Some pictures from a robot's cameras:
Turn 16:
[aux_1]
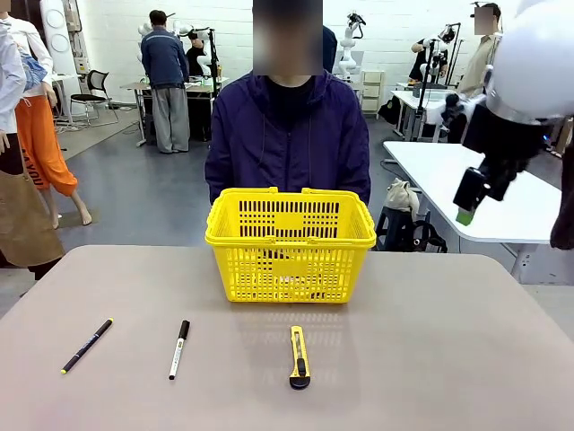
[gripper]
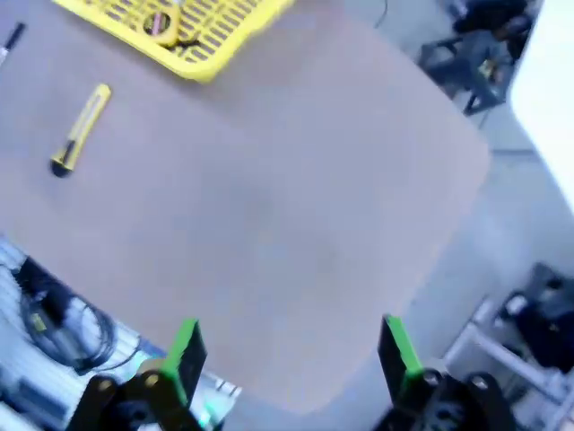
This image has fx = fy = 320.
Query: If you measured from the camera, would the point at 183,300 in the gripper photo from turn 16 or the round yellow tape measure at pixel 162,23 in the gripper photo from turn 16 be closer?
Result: the round yellow tape measure at pixel 162,23 in the gripper photo from turn 16
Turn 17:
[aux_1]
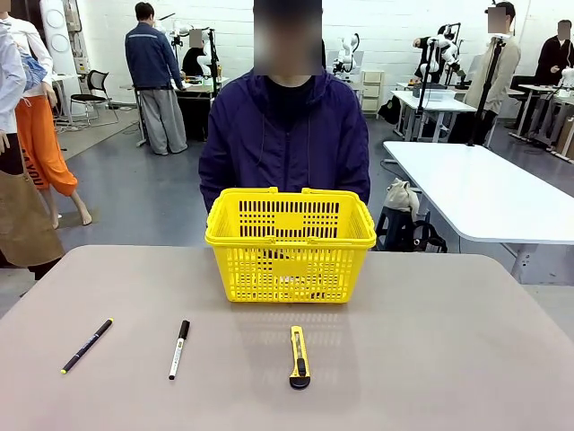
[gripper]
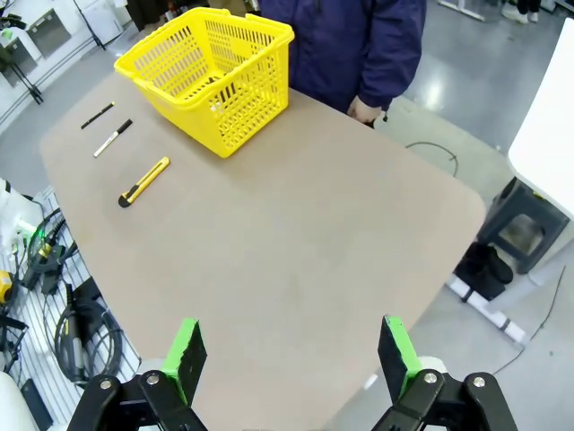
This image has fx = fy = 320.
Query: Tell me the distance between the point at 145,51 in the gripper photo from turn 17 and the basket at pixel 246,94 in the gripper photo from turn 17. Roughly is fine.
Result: 32cm
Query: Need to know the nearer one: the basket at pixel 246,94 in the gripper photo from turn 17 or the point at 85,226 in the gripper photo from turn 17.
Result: the basket at pixel 246,94 in the gripper photo from turn 17
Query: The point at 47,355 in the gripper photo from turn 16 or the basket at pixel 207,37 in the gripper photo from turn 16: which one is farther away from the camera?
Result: the point at 47,355 in the gripper photo from turn 16
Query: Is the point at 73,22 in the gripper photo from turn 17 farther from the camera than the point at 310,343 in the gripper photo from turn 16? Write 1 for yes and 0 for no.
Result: 1
